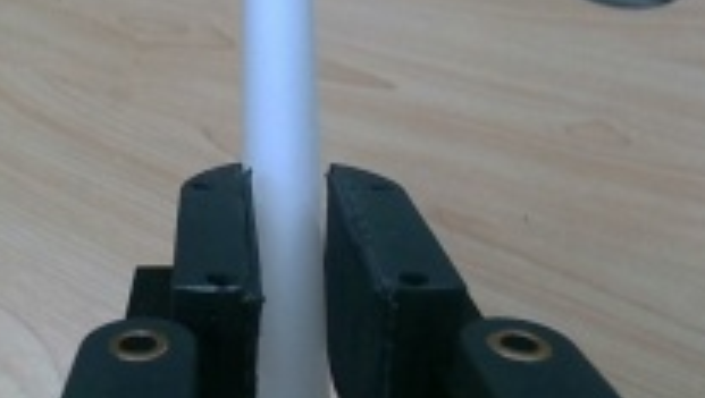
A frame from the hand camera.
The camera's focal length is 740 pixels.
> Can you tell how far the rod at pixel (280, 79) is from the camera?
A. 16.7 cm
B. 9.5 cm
B
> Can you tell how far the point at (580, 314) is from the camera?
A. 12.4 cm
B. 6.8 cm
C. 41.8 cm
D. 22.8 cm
D
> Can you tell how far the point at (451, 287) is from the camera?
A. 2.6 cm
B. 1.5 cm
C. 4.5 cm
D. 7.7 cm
D
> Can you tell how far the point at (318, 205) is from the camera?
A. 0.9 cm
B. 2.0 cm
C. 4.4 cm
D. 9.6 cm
D
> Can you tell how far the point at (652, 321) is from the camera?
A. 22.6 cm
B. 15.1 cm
A
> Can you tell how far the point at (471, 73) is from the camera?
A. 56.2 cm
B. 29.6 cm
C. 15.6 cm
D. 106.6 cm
B
